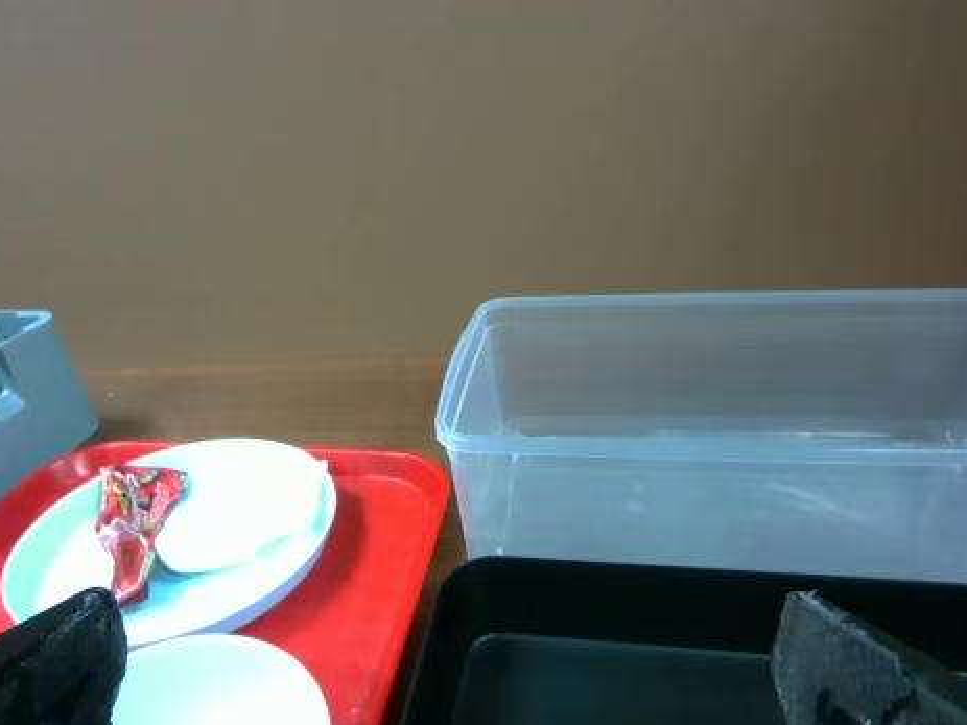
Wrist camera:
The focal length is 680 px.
Prompt: Estimate how far the black tray at (592,657) sits to the left or right of the gripper tips. Report lengths in m.
Response: To be in line with the black tray at (592,657), the fingertips should slide 0.065 m to the right.

Prompt: Estimate the left/right move needed to align the gripper with the white plate at (220,692). Report lengths in m.
Response: The sideways correction needed to align the end effector with the white plate at (220,692) is 0.091 m to the left.

Prompt: Along the gripper's pointing direction, how far is the fingertip plane from the white plate at (220,692), in m?
Response: The axial distance from the jaws to the white plate at (220,692) is 0.119 m.

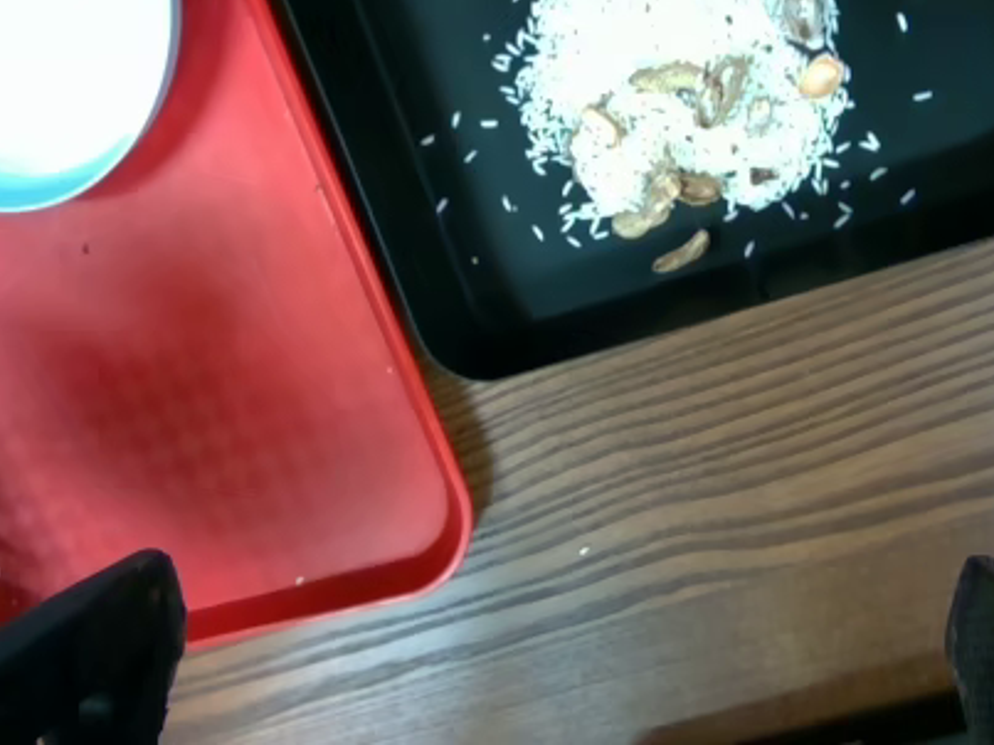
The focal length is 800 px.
Prompt: Estimate how far the red tray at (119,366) sits to the left or right of the gripper tips. Report lengths in m.
Response: To be in line with the red tray, the fingertips should slide 0.213 m to the left.

Prompt: Along the gripper's pointing direction, how far is the fingertip plane from the red tray, in m?
Response: The axial distance from the jaws to the red tray is 0.257 m.

